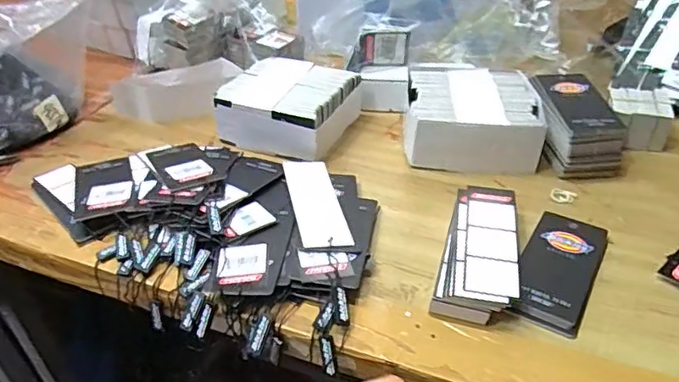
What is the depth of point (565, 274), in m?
0.39
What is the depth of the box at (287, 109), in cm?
54.6
